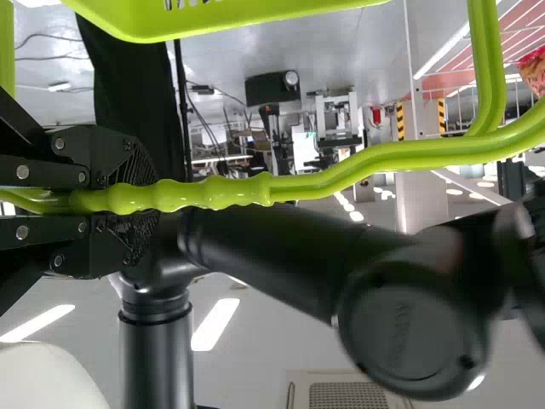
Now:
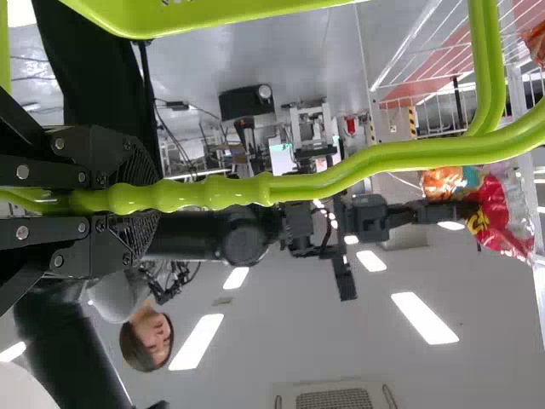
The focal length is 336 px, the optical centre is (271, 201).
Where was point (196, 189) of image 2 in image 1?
moved
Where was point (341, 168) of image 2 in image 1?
moved
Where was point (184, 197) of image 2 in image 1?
moved
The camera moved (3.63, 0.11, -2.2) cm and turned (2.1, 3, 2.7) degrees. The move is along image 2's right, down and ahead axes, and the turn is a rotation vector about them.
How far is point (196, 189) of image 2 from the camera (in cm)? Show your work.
Same point in image 1: it moved, so can't triangulate
Depth ≈ 15.2 cm
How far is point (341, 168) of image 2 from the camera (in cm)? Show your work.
Same point in image 1: it moved, so can't triangulate
Depth ≈ 15.2 cm
